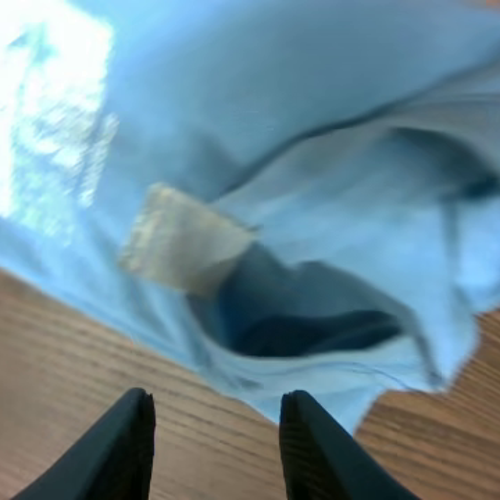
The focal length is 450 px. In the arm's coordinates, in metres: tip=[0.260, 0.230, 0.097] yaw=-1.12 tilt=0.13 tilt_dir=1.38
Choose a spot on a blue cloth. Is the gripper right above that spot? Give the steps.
Blue cloth: pixel (411, 134)
Where the gripper would land: (240, 253)
Error right in the image ≈ 0.060 m
Error up in the image ≈ 0.049 m
Image right, in the arm's axes = (cos(yaw), sin(yaw)) = (cos(-1.12), sin(-1.12)) = (0.436, -0.900)
Image up, in the arm's axes = (-sin(yaw), cos(yaw)) = (0.900, 0.436)
Move = error right × image right + error up × image up = 0.060 × (0.436, -0.900) + 0.049 × (0.900, 0.436) = (0.070, -0.033) m
Goal = tip + move = (0.260, 0.230) + (0.070, -0.033) = (0.330, 0.197) m
Length of the move = √(0.070² + (-0.033)²) = 0.077 m
Lined up (within 0.02 m)? 0.077 ≥ 0.02, so no
